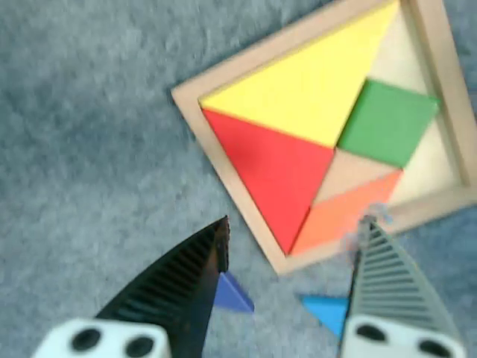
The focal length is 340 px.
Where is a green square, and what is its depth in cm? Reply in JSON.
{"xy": [390, 118], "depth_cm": 15.6}
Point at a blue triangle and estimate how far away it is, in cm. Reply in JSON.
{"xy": [231, 297], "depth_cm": 20.5}
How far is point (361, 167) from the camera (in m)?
0.17
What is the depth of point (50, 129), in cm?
17.9
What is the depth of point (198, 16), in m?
0.15
